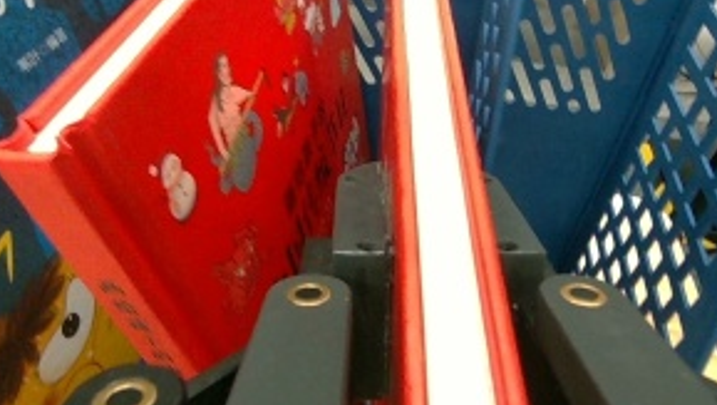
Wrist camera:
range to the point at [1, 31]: 0.154 m
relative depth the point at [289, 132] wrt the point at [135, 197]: 0.072 m
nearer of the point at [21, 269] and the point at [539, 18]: the point at [21, 269]
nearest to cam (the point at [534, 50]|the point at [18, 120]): the point at [18, 120]
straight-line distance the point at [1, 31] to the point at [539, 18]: 0.203 m
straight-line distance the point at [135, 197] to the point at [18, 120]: 0.100 m
